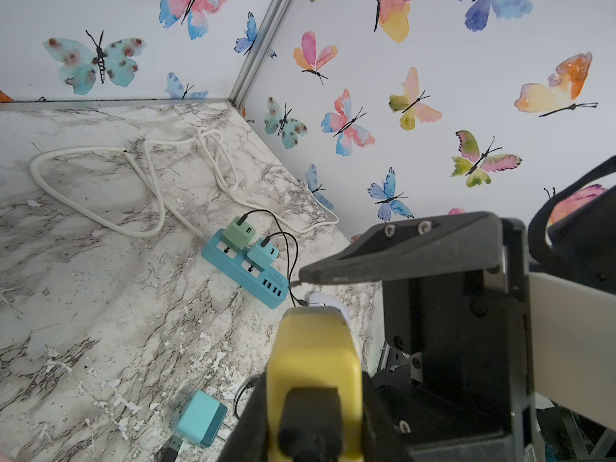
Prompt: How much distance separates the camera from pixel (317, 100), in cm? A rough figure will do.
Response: About 72 centimeters from the camera.

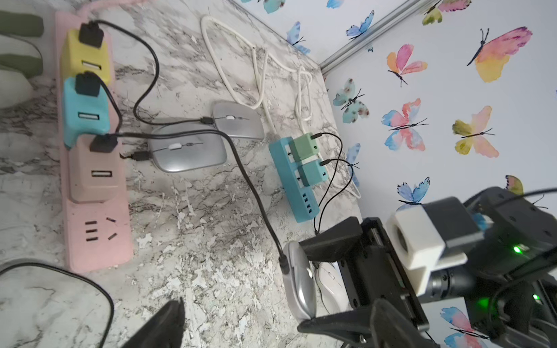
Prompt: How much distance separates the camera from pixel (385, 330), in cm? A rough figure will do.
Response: About 8 centimeters from the camera.

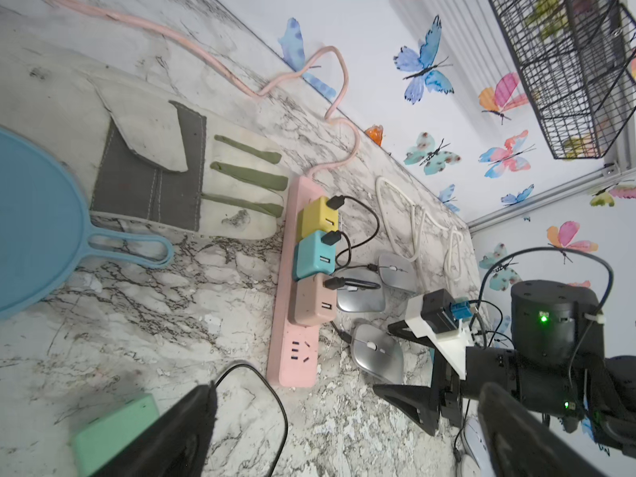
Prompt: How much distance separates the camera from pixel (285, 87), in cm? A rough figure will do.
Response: About 43 centimeters from the camera.

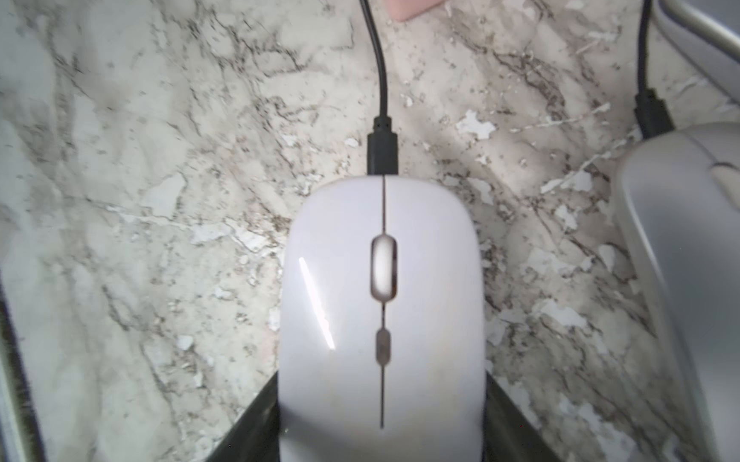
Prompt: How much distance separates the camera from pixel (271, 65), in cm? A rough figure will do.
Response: About 16 centimeters from the camera.

